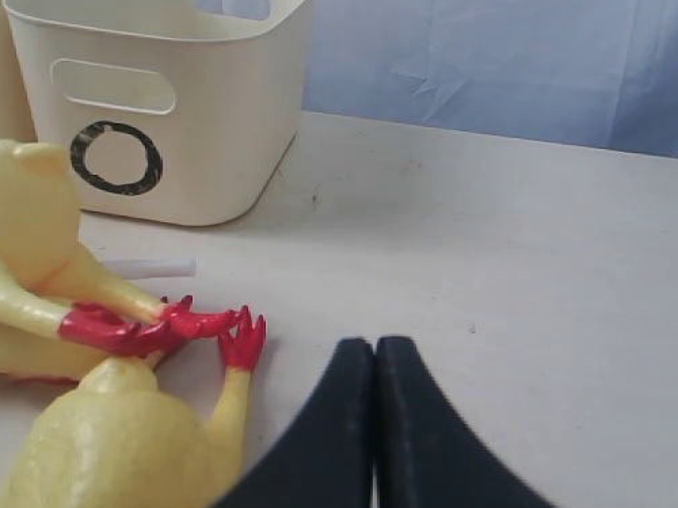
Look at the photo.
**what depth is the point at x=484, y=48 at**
74.8 centimetres

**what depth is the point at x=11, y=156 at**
31.8 centimetres

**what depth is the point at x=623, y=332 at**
43.7 centimetres

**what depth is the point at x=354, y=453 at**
8.2 centimetres

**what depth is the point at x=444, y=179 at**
59.5 centimetres

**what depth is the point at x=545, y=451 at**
35.4 centimetres

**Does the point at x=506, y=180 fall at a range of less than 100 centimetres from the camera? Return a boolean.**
True

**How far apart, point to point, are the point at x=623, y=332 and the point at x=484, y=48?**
42.5 centimetres

